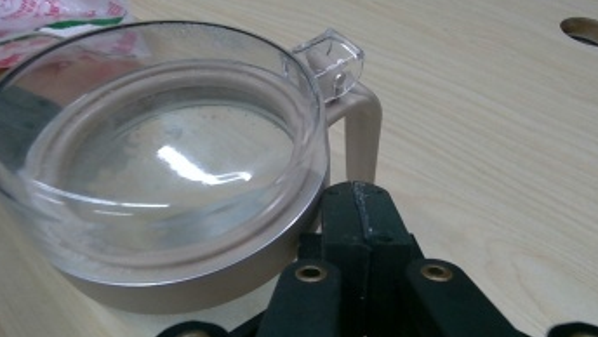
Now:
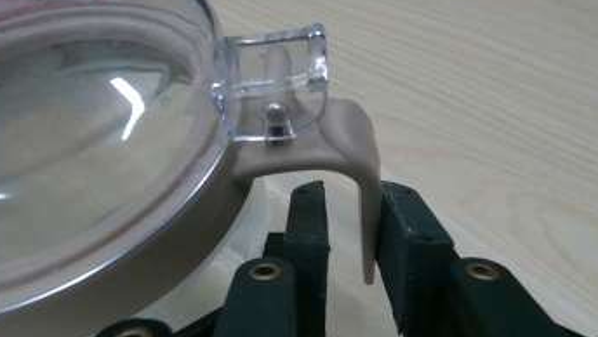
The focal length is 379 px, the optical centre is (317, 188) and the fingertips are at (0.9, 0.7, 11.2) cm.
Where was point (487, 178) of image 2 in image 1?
[467, 223]
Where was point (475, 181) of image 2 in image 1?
[457, 226]
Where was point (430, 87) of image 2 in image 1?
[420, 137]
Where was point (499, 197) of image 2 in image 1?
[478, 242]
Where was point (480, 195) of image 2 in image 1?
[461, 239]
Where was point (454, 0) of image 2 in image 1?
[443, 54]
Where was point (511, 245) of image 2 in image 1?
[486, 287]
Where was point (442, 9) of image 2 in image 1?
[432, 62]
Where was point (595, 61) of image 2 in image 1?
[565, 117]
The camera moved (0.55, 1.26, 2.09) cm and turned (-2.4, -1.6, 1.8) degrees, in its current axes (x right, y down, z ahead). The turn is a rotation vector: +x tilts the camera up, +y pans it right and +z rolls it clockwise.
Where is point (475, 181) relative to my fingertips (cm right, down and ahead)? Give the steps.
Match in image 1: (457, 226)
Lens distortion: small
With the camera's turn undone = (457, 226) rotated by (2.4, 1.6, -1.8) degrees = (470, 206)
Parallax in y = 206 - 181 = 25 px
Pixels from centre = 206 - 188 = 18 px
Depth = (focal length · move down - pixels from centre · move ahead) / parallax = (379 · 1.26 - 18 · 2.09) / 25 = (477.54 - 37.62) / 25 = 439.92 / 25 = 17.6 cm
Right of the camera = (x - centre x) · depth / focal length = (475 - 317) · 17.6 / 379 = 7.3 cm
Down from the camera = (y - centre y) · depth / focal length = (181 - 188) · 17.6 / 379 = -0.3 cm
From the fingertips = (right, down, depth) - fingertips = (7.3, -0.3, 17.6) - (0.9, 0.7, 11.2) = (6.4, -1.0, 6.4) cm
Would the fingertips close on that exact spot? no
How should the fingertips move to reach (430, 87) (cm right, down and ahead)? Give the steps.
Match in image 1: (420, 137)
Lens distortion: small
With the camera's turn undone = (420, 137) rotated by (2.4, 1.6, -1.8) degrees = (430, 117)
Parallax in y = 117 - 87 = 30 px
Pixels from centre = 117 - 188 = -71 px
Depth = (focal length · move down - pixels from centre · move ahead) / parallax = (379 · 1.26 - (-71) · 2.09) / 30 = (477.54 - (-148.39)) / 30 = 625.93 / 30 = 20.9 cm
Right of the camera = (x - centre x) · depth / focal length = (430 - 317) · 20.9 / 379 = 6.2 cm
Down from the camera = (y - centre y) · depth / focal length = (87 - 188) · 20.9 / 379 = -5.6 cm
From the fingertips = (right, down, depth) - fingertips = (6.2, -5.6, 20.9) - (0.9, 0.7, 11.2) = (5.3, -6.3, 9.7) cm
Would the fingertips close on that exact spot? no
